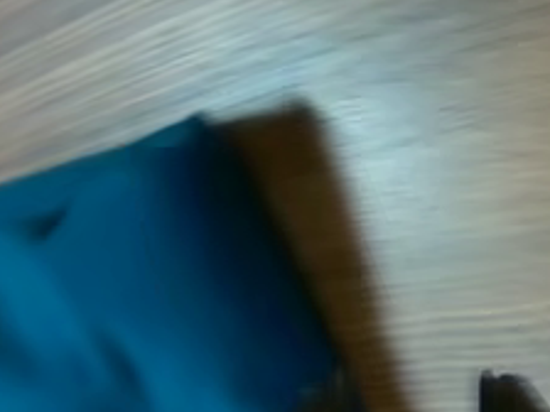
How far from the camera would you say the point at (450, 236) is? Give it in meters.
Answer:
0.20m
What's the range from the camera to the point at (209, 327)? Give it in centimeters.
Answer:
23cm
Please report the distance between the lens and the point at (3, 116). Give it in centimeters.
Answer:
32cm
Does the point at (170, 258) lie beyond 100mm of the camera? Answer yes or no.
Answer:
yes
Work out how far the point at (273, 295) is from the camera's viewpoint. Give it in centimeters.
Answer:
23cm
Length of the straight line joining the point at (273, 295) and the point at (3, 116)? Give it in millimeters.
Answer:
146mm
